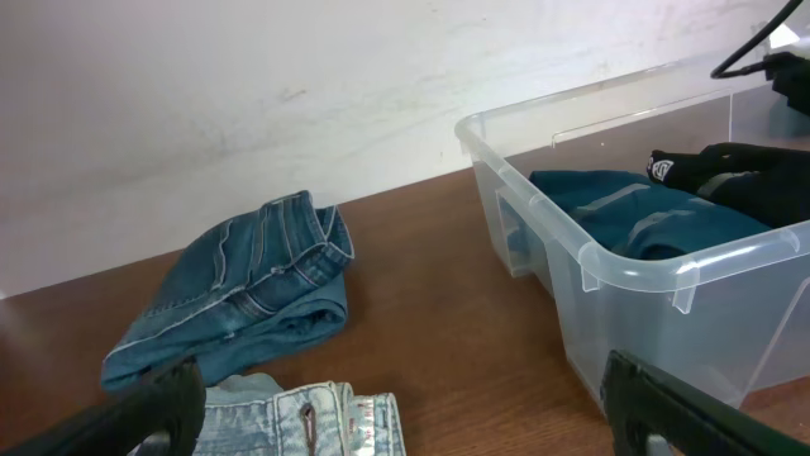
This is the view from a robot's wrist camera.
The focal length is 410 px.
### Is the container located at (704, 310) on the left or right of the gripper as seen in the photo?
right

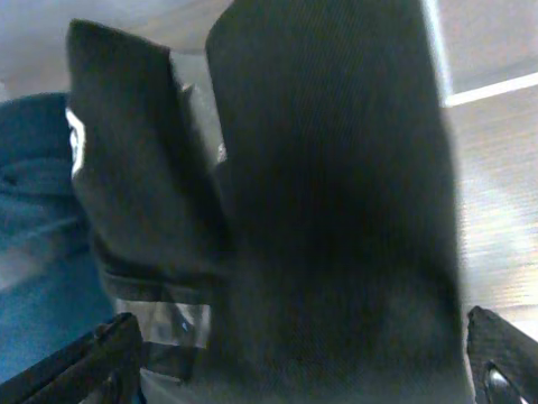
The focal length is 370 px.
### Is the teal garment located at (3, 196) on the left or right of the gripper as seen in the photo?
left

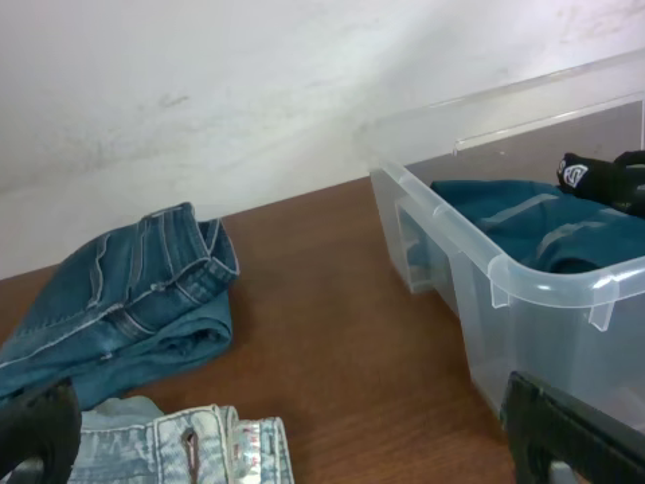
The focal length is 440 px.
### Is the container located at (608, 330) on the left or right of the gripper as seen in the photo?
right

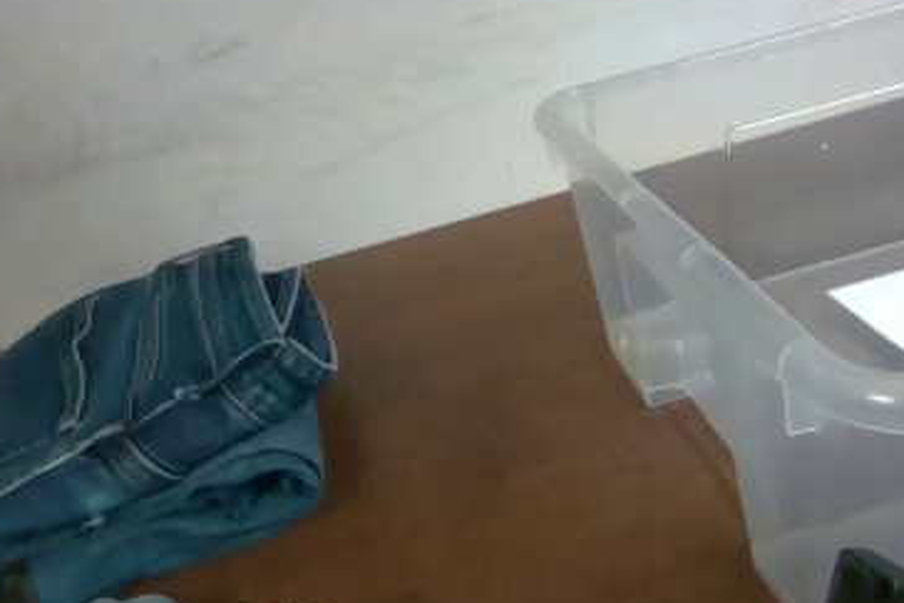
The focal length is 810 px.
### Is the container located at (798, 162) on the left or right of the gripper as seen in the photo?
right

